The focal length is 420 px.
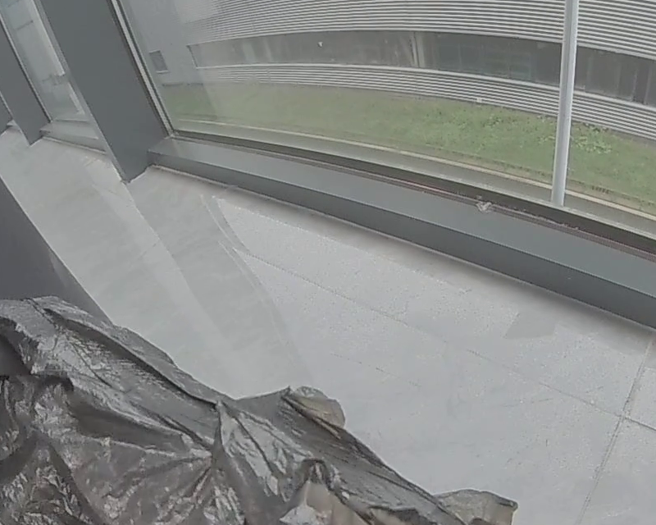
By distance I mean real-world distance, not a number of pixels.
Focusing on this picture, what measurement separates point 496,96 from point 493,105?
1.2cm

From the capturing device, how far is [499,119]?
0.474m

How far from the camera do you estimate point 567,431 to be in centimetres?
32.9

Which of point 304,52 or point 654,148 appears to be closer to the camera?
point 654,148

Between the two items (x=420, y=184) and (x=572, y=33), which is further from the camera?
(x=420, y=184)

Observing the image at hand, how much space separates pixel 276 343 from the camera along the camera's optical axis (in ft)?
1.742

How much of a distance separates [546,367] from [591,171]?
230 millimetres

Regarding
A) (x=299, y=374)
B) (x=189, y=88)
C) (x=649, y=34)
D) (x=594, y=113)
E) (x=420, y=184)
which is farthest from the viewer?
(x=189, y=88)

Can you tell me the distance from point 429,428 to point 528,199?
31.8 cm

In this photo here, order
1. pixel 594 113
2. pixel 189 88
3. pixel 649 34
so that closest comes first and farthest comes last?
pixel 649 34 < pixel 594 113 < pixel 189 88

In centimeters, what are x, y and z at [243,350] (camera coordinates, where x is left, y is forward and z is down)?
(10.7, 53.8, 10.6)

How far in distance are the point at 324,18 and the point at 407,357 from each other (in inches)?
18.35

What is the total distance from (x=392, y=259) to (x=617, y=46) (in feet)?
1.224

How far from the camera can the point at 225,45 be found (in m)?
0.764

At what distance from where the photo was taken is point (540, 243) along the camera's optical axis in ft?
1.511

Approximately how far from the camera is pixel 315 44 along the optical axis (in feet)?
2.019

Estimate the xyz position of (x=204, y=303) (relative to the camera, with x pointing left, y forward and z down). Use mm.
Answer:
(179, 632, 56)

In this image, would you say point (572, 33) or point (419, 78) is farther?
point (419, 78)

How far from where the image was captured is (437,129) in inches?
21.66

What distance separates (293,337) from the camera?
0.529 meters

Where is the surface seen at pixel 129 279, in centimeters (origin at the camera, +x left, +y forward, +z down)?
(34.6, 75.2, 2.1)

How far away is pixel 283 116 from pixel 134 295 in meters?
0.387

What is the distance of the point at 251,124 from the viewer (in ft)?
2.811
